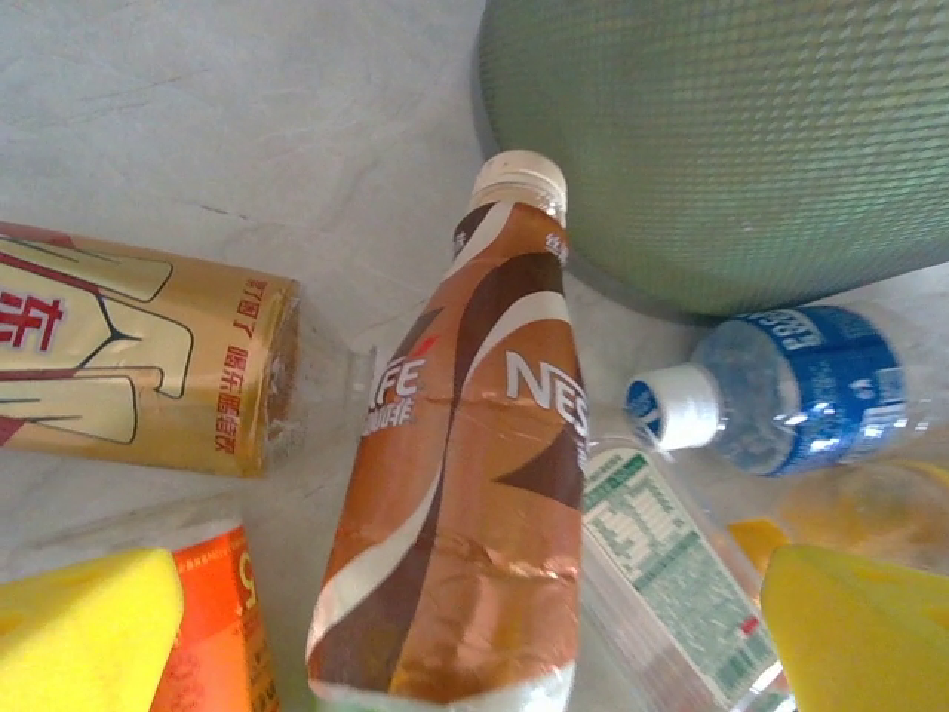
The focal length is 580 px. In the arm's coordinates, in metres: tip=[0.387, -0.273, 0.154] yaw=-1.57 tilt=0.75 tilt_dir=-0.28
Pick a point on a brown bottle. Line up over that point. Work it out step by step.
Brown bottle: at (460, 505)
Where the gripper would land: (444, 567)
Offset right in the picture ≈ 0.004 m
Offset up in the picture ≈ 0.012 m
Picture right, in the arm's axes = (cos(yaw), sin(yaw)) = (cos(-1.57), sin(-1.57)) = (0.001, -1.000)
Picture up, in the arm's axes = (-sin(yaw), cos(yaw)) = (1.000, 0.001)
Move = offset right × picture right + offset up × picture up = 0.004 × (0.001, -1.000) + 0.012 × (1.000, 0.001) = (0.012, -0.004) m
Target = tip + move = (0.387, -0.273) + (0.012, -0.004) = (0.399, -0.277) m
Length of the move = √(0.012² + (-0.004)²) = 0.013 m
Lined up before the move (within 0.02 m)? 0.013 < 0.02, so yes
